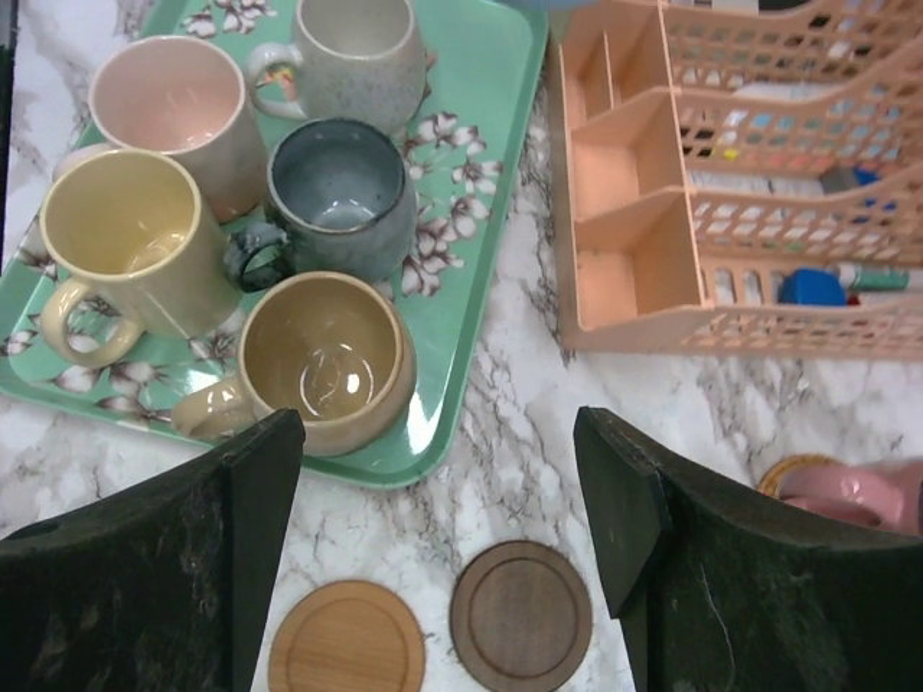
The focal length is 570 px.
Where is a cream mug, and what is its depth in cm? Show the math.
Pixel: (126, 222)
Edge pixels: (92, 158), (148, 331)
Apparent span = √((148 − 92)² + (331 − 158)²) = 182 px
Real span ≈ 10.4 cm
Distance from the camera = focal length × real span / apparent span = 570 × 10.4 / 182 = 32.6 cm
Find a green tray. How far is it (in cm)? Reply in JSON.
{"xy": [485, 46], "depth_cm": 48.9}
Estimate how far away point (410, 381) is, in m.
0.316
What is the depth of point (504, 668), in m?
0.337
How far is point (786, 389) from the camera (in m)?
0.426
